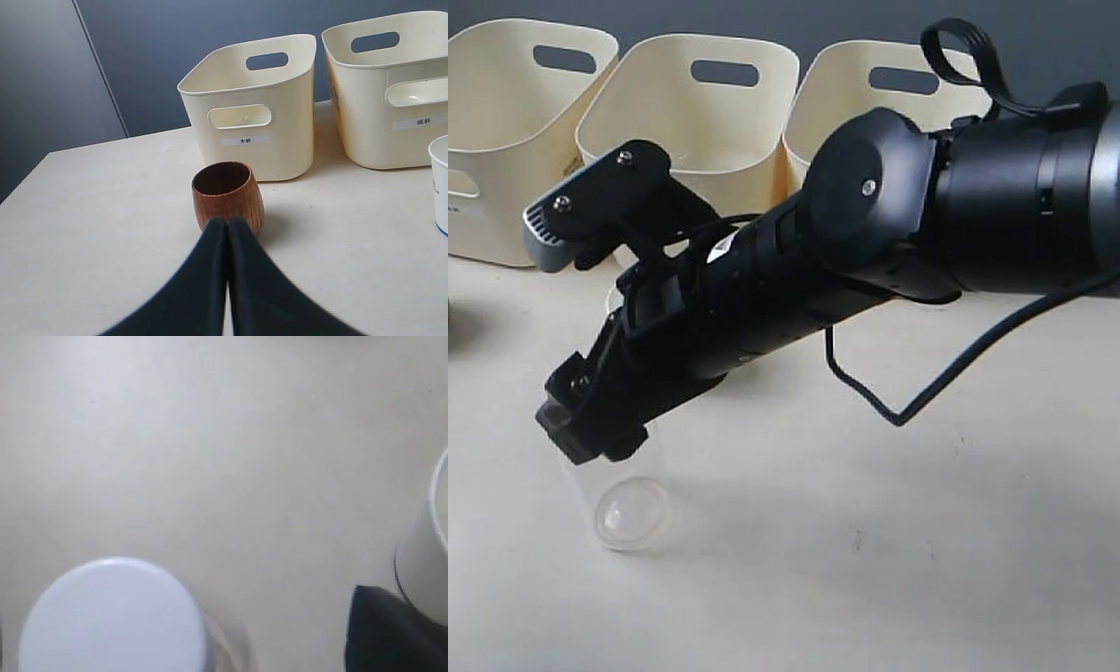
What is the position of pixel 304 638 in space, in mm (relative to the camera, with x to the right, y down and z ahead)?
(36, 61, 260)

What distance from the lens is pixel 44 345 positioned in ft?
1.069

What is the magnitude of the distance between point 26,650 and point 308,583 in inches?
7.11

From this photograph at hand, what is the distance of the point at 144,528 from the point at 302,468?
0.284ft

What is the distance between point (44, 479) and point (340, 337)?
18.2 cm

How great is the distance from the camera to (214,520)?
0.282 metres

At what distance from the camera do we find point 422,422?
0.296m

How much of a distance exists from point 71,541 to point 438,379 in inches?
8.26

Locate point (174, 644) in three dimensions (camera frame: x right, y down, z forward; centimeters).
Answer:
(-0.9, 2.6, 10.5)

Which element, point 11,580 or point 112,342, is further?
point 112,342

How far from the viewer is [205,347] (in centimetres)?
31.9

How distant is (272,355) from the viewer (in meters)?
0.315

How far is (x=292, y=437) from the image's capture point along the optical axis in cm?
29.6

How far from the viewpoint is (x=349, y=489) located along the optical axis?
11.19 inches

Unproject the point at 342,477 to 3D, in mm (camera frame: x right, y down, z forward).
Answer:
(59, -14, 287)

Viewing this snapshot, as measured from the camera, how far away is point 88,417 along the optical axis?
30.6cm

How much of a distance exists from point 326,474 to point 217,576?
0.076 metres

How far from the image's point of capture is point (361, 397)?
0.993 ft

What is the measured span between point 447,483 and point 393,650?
16.9cm
